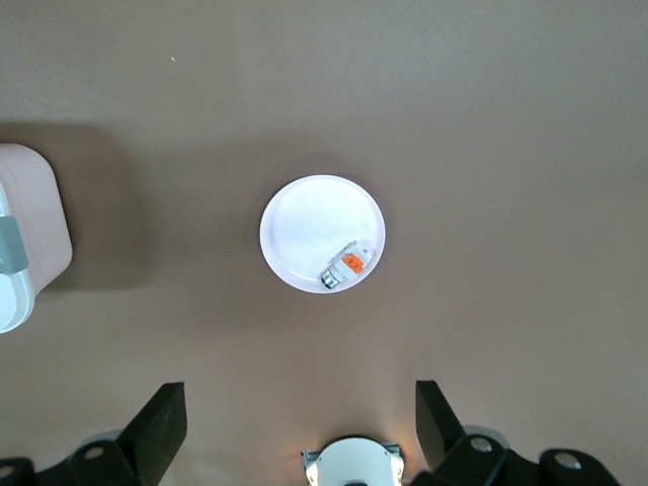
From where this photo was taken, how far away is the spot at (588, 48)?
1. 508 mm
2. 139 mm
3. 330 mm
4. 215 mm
1
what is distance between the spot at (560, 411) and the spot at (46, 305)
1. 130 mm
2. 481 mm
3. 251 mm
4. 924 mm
4
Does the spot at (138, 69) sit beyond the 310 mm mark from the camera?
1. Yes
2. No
1
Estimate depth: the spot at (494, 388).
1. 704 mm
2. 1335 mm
1
